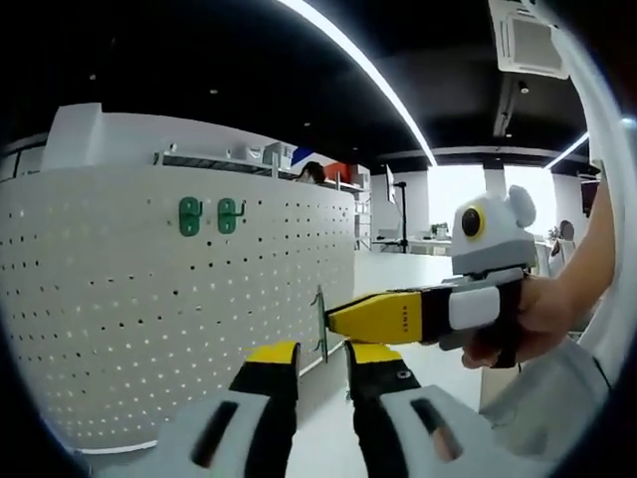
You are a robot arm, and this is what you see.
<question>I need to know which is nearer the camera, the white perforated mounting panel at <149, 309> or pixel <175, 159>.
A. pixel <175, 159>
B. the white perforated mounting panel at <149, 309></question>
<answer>B</answer>
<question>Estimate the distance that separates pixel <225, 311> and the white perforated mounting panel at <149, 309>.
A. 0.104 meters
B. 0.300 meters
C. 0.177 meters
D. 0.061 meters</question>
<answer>A</answer>
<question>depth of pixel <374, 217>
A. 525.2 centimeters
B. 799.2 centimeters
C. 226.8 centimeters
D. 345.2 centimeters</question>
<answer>A</answer>
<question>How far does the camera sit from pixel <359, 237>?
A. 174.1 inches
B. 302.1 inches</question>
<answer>A</answer>
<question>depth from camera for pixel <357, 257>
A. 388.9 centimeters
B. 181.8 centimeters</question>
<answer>B</answer>
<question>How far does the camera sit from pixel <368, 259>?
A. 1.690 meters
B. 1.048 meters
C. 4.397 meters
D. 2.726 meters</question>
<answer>A</answer>
